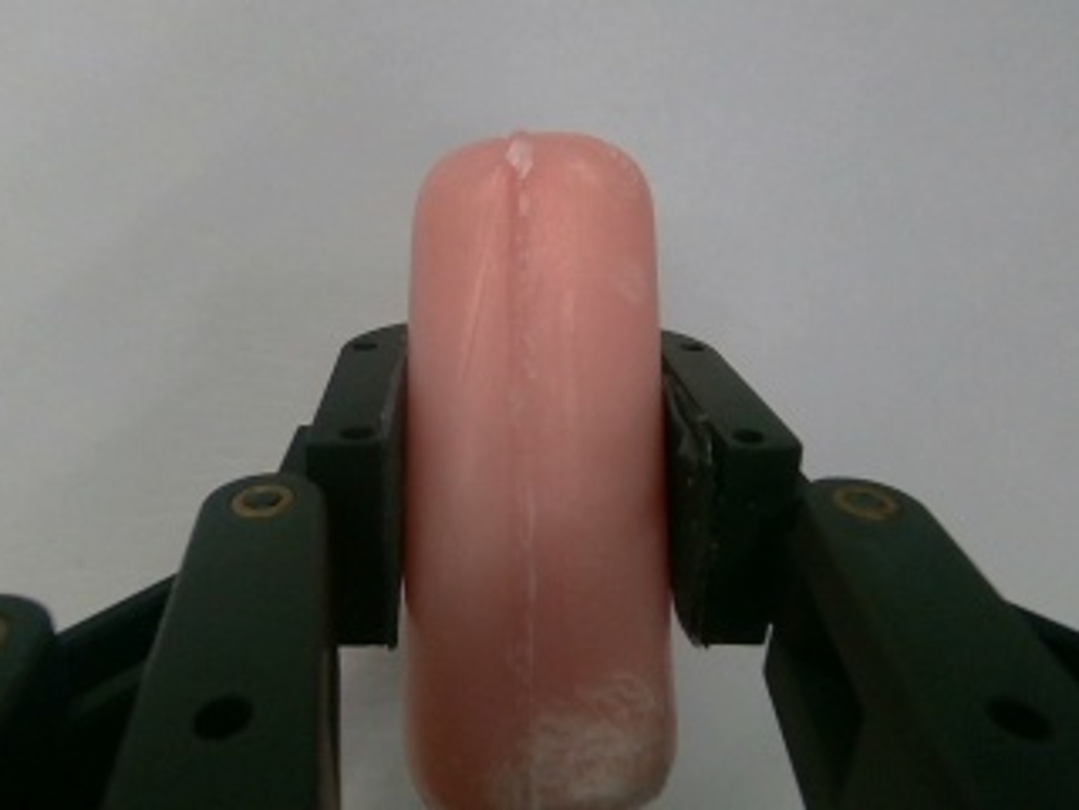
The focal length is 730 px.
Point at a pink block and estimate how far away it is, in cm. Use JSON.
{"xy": [537, 568], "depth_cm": 7.0}
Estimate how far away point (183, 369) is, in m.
0.14
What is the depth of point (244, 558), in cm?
6.5
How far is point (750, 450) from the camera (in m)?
0.07
